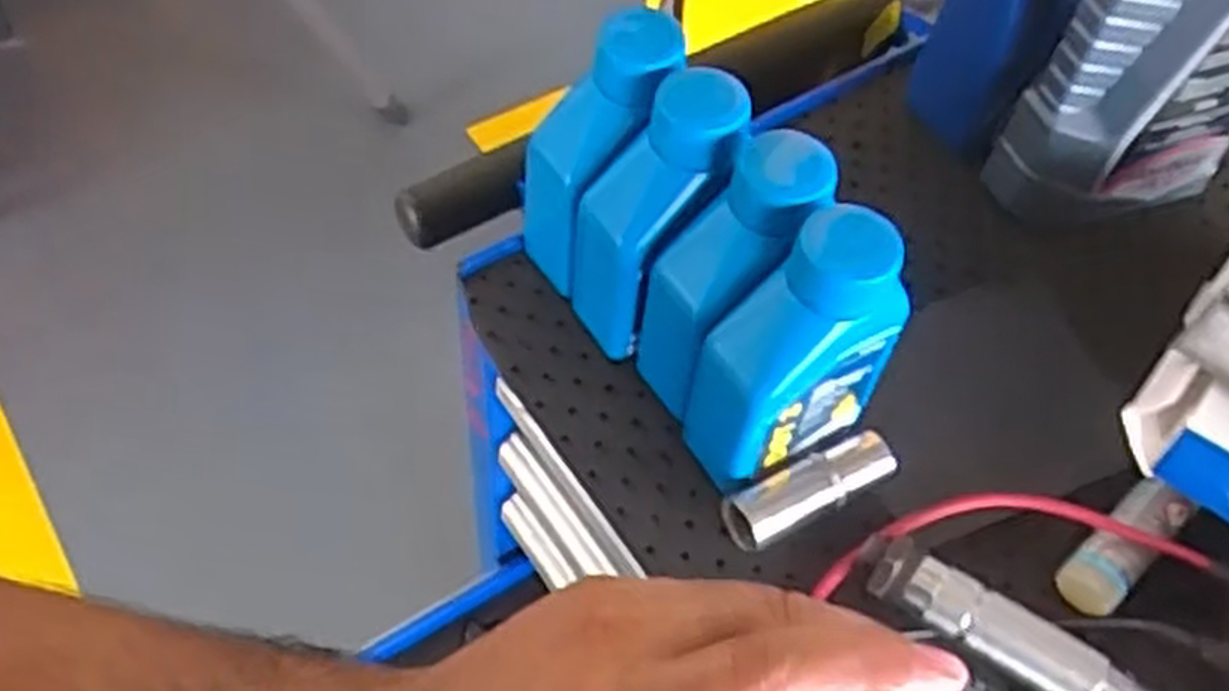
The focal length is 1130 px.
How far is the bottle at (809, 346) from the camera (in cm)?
47.1
